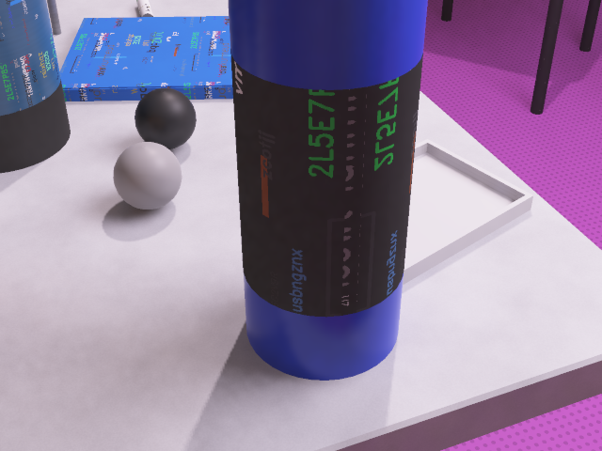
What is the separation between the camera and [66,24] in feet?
2.39

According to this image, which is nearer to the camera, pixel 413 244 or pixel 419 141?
pixel 413 244

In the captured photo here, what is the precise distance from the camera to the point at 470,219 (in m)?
0.49

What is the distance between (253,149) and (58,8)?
0.49 metres

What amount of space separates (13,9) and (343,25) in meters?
0.28

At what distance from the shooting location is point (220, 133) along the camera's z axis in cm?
57.7

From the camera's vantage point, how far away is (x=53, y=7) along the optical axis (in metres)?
0.70

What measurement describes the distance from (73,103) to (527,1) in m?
2.05

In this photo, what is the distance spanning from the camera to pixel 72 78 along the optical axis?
0.62 m

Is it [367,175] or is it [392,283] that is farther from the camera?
[392,283]

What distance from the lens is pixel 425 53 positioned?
7.030 feet

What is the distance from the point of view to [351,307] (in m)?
0.37

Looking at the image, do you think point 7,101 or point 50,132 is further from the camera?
point 50,132

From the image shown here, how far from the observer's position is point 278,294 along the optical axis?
0.37 metres

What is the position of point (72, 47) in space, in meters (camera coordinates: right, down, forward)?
(-0.179, -0.140, 0.665)

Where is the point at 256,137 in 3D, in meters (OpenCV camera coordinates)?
(-0.017, -0.034, 0.330)

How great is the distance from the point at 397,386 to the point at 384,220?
87mm

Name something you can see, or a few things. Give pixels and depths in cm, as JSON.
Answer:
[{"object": "ball", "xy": [147, 176], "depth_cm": 47.9}]
